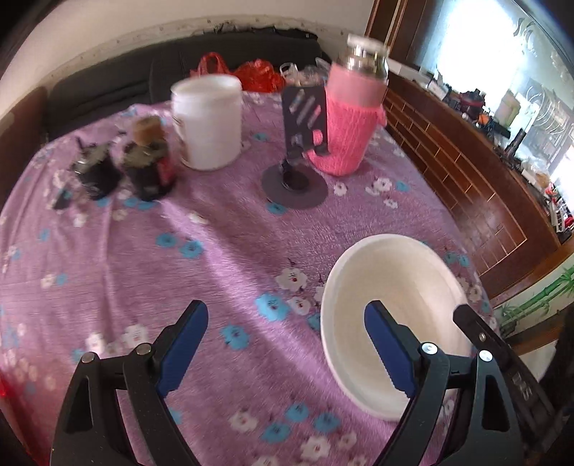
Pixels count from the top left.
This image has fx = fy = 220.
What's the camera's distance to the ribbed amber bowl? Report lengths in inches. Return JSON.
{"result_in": null}
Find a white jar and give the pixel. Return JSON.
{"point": [208, 122]}
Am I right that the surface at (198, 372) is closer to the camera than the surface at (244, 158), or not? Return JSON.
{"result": true}
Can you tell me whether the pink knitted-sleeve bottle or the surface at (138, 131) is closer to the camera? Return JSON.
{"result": "surface at (138, 131)"}
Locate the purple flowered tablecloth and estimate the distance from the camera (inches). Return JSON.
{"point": [144, 258], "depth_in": 7.2}
